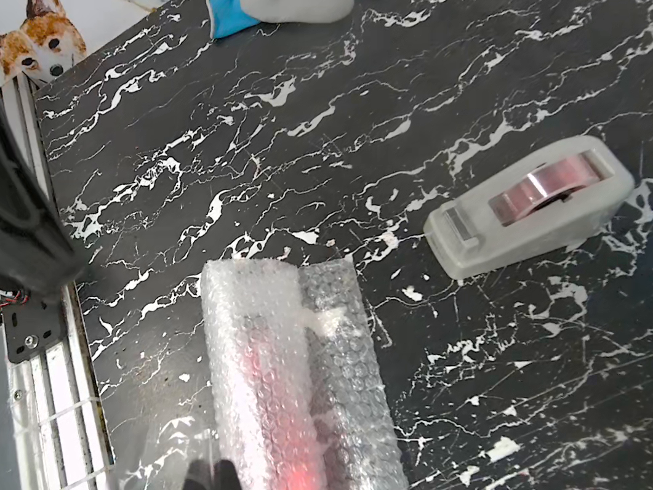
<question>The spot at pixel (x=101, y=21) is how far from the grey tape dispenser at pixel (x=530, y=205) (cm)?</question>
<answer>58.4 cm.</answer>
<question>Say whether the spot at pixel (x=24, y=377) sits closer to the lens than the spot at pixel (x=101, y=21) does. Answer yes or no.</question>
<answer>Yes.</answer>
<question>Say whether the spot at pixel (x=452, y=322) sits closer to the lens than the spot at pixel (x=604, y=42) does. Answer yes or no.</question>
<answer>Yes.</answer>
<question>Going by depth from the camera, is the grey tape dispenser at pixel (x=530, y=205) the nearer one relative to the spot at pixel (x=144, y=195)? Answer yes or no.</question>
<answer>Yes.</answer>
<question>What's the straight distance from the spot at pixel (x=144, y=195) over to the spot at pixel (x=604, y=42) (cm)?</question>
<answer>44.6 cm.</answer>
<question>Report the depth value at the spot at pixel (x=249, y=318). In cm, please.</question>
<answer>31.7 cm.</answer>
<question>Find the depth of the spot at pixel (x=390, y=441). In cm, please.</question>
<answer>32.6 cm.</answer>
